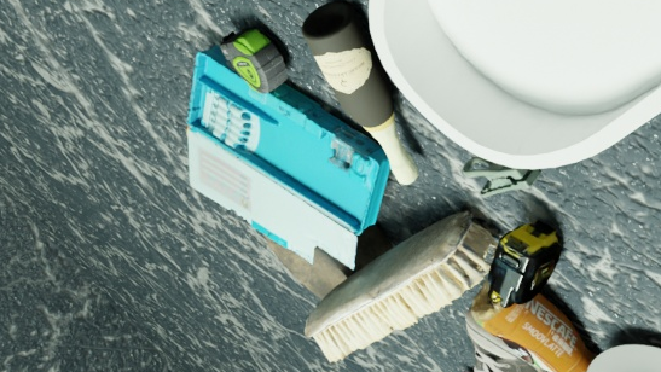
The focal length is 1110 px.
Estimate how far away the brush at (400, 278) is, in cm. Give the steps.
Edge pixels: (306, 336), (490, 231)
True size across the view ~ 20.8 cm
Size in pixels = sqrt((490 - 306)**2 + (336 - 231)**2) = 212 px
Distance from the camera = focal length * true size / size in pixels = 1110 * 20.8 / 212 = 108.9 cm
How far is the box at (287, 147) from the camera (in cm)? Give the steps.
Edge pixels: (188, 107), (378, 215)
True size across the view ~ 21.8 cm
Size in pixels = sqrt((378 - 188)**2 + (215 - 107)**2) = 219 px
Distance from the camera = focal length * true size / size in pixels = 1110 * 21.8 / 219 = 110.5 cm
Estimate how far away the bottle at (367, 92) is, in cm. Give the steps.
Edge pixels: (322, 4), (407, 185)
True size across the view ~ 16.7 cm
Size in pixels = sqrt((407 - 322)**2 + (185 - 4)**2) = 200 px
Distance from the camera = focal length * true size / size in pixels = 1110 * 16.7 / 200 = 92.7 cm
